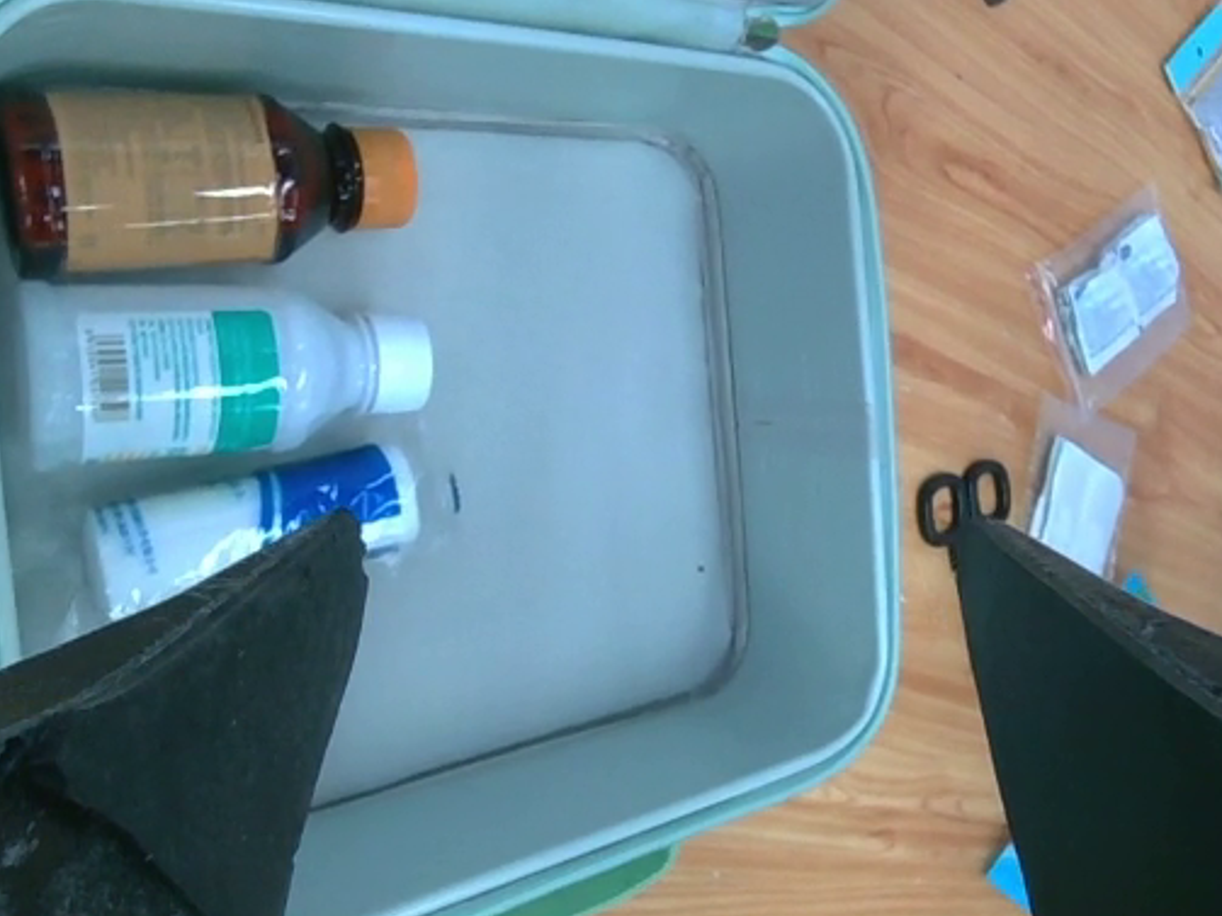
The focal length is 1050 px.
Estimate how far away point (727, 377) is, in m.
0.392
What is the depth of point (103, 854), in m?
0.080
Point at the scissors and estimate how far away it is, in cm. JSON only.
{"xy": [948, 487], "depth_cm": 48.2}
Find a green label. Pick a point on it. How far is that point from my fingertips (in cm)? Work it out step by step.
Where the fingertips would meet: pixel (660, 537), depth ≈ 14.9 cm
Green label: pixel (246, 336), depth ≈ 25.7 cm
Ahead = object depth - fingertip depth = 25.7 - 14.9 = 10.8 cm
Right of the fingertips ≈ -10.3 cm
Down from the fingertips ≈ -3.6 cm
Straight-line distance = √(ahead² + right² + down²) = √(10.8² + (-10.3)² + (-3.6)²) = 15.4 cm
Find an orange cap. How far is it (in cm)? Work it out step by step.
Position in the image: (382, 142)
Edge pixels: (384, 130), (389, 227)
Size in pixels = √((389 - 384)² + (227 - 130)²) = 97 px
Real size ≈ 2.6 cm
Distance = focal length × real size / size in pixels = 1050 × 2.6 / 97 = 28.1 cm
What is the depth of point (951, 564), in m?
0.482
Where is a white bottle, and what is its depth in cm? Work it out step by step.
Position in the image: (176, 368)
Edge pixels: (27, 377), (430, 356)
Size in pixels = √((430 - 27)² + (377 - 356)²) = 404 px
Real size ≈ 9.7 cm
Distance = focal length × real size / size in pixels = 1050 × 9.7 / 404 = 25.2 cm
